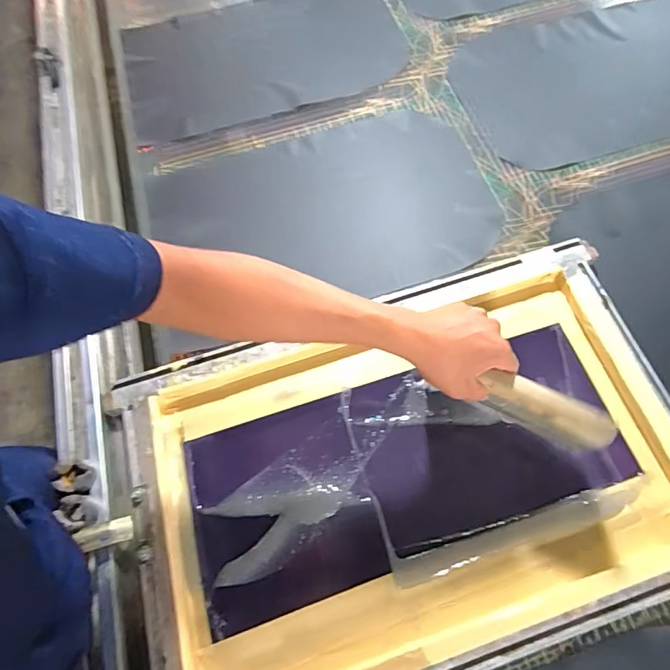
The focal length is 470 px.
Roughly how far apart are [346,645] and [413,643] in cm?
7.1

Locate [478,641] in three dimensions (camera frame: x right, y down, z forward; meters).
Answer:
(0.146, 0.309, 0.464)

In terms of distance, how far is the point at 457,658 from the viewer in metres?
0.461

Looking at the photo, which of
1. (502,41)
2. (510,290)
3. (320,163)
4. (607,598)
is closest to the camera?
(607,598)

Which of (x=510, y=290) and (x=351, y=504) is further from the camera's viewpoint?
(x=510, y=290)

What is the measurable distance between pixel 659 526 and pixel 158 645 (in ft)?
1.818

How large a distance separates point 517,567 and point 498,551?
24mm

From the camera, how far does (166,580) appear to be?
0.524 metres

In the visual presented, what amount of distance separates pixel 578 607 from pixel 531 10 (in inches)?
40.27

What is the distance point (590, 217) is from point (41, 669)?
83.5 centimetres

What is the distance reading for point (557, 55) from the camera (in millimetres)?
818

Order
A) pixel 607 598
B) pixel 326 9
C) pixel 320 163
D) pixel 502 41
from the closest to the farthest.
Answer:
pixel 607 598, pixel 320 163, pixel 502 41, pixel 326 9

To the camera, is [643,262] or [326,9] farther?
[326,9]

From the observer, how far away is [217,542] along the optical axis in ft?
1.808

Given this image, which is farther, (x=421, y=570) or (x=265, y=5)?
(x=265, y=5)

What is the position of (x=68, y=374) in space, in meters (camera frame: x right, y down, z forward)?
(-0.342, 0.052, 0.637)

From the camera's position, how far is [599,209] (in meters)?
0.677

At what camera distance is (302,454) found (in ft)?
1.901

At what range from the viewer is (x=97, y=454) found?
0.584 metres

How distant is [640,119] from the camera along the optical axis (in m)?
0.749

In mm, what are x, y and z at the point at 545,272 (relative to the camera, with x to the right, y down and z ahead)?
(292, -85, 623)

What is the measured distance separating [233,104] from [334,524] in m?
0.704

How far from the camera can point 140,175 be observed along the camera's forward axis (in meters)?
0.798
